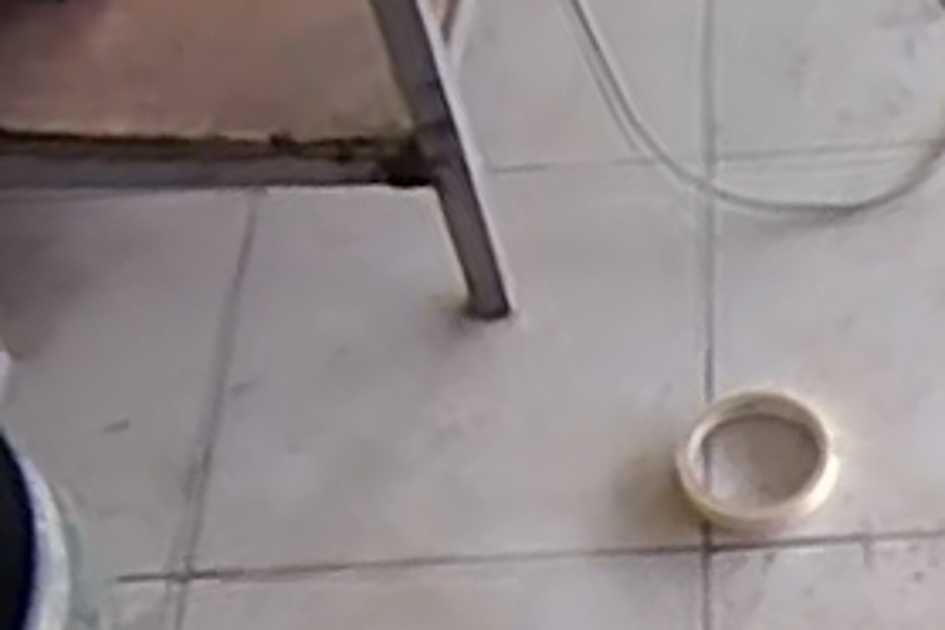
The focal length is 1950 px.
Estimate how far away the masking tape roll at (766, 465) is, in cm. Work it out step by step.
Opposite edges: (672, 465), (840, 465)
Actual size ≈ 9.7 cm
Size in the image = 840 − 672 = 168 px
Depth = focal length × actual size / size in the image = 1950 × 9.7 / 168 = 112.6 cm
